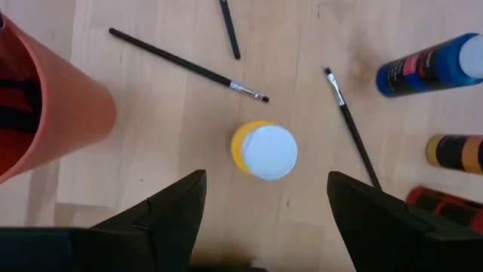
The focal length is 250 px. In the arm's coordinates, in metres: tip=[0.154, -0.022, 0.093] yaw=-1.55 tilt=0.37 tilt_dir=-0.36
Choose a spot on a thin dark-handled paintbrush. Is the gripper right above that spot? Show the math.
Thin dark-handled paintbrush: pixel (185, 64)
Going straight down, the gripper lands at: (262, 177)
Gap right in the image ≈ -0.045 m
Gap up in the image ≈ 0.080 m
Image right, in the arm's axes = (cos(yaw), sin(yaw)) = (cos(-1.55), sin(-1.55)) = (0.021, -1.000)
Image up, in the arm's axes = (-sin(yaw), cos(yaw)) = (1.000, 0.021)
Move = gap right × image right + gap up × image up = -0.045 × (0.021, -1.000) + 0.080 × (1.000, 0.021) = (0.079, 0.047) m
Target = tip + move = (0.154, -0.022) + (0.079, 0.047) = (0.233, 0.025) m
Length of the move = √(0.079² + 0.047²) = 0.092 m
Lined up (within 0.02 m)? 0.092 ≥ 0.02, so no
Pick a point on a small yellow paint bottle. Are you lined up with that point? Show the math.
Small yellow paint bottle: pixel (263, 151)
Going straight down, the gripper lands at: (262, 177)
Gap right in the image ≈ 0.000 m
Gap up in the image ≈ 0.013 m
Image right, in the arm's axes = (cos(yaw), sin(yaw)) = (cos(-1.55), sin(-1.55)) = (0.021, -1.000)
Image up, in the arm's axes = (-sin(yaw), cos(yaw)) = (1.000, 0.021)
Move = gap right × image right + gap up × image up = 0.000 × (0.021, -1.000) + 0.013 × (1.000, 0.021) = (0.013, 0.000) m
Target = tip + move = (0.154, -0.022) + (0.013, 0.000) = (0.167, -0.022) m
Length of the move = √(0.013² + 0.000²) = 0.013 m
Lined up (within 0.02 m)? 0.013 < 0.02, so yes
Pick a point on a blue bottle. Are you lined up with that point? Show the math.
Blue bottle: pixel (430, 67)
Going straight down, the gripper lands at: (262, 177)
Gap right in the image ≈ 0.130 m
Gap up in the image ≈ 0.068 m
Image right, in the arm's axes = (cos(yaw), sin(yaw)) = (cos(-1.55), sin(-1.55)) = (0.021, -1.000)
Image up, in the arm's axes = (-sin(yaw), cos(yaw)) = (1.000, 0.021)
Move = gap right × image right + gap up × image up = 0.130 × (0.021, -1.000) + 0.068 × (1.000, 0.021) = (0.071, -0.129) m
Target = tip + move = (0.154, -0.022) + (0.071, -0.129) = (0.225, -0.151) m
Length of the move = √(0.071² + (-0.129)²) = 0.147 m
Lined up (within 0.02 m)? 0.147 ≥ 0.02, so no
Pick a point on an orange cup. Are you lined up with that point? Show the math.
Orange cup: pixel (45, 113)
Going straight down, the gripper lands at: (262, 177)
Gap right in the image ≈ -0.090 m
Gap up in the image ≈ 0.029 m
Image right, in the arm's axes = (cos(yaw), sin(yaw)) = (cos(-1.55), sin(-1.55)) = (0.021, -1.000)
Image up, in the arm's axes = (-sin(yaw), cos(yaw)) = (1.000, 0.021)
Move = gap right × image right + gap up × image up = -0.090 × (0.021, -1.000) + 0.029 × (1.000, 0.021) = (0.027, 0.091) m
Target = tip + move = (0.154, -0.022) + (0.027, 0.091) = (0.181, 0.069) m
Length of the move = √(0.027² + 0.091²) = 0.095 m
Lined up (within 0.02 m)? 0.095 ≥ 0.02, so no
